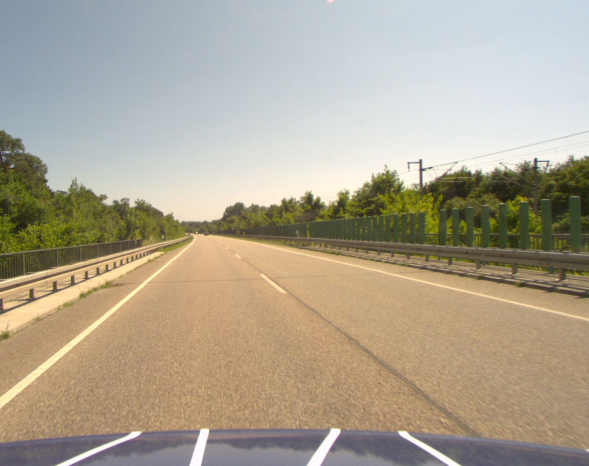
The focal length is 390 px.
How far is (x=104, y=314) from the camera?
294 inches

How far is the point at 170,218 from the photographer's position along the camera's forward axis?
72062 mm

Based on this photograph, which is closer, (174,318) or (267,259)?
(174,318)

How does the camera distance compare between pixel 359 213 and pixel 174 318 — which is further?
pixel 359 213

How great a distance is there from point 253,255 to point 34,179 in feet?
128

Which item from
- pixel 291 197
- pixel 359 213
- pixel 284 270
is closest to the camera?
pixel 284 270

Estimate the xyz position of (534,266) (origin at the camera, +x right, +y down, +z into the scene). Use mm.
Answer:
(5281, 783, 10441)

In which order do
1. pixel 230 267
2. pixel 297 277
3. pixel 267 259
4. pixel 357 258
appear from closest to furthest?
pixel 297 277 → pixel 230 267 → pixel 357 258 → pixel 267 259

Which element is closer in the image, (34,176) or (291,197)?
(34,176)

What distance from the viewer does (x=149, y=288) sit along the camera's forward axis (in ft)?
35.6

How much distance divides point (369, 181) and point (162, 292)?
3308cm

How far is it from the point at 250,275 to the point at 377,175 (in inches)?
1147

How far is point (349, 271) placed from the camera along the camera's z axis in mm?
14595

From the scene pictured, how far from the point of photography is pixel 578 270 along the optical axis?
9417mm

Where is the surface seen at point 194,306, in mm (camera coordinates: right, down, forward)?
(-2248, 1635, 8307)

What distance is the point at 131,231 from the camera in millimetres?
36289

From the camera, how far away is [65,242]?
20.0 m

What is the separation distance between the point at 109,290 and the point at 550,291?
10607mm

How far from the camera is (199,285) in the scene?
11436mm

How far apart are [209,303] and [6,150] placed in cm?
5069

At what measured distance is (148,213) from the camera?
153 feet

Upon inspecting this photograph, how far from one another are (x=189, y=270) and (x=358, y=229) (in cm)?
966

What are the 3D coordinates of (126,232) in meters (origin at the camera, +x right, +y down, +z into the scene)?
(-16.66, -0.11, 35.63)
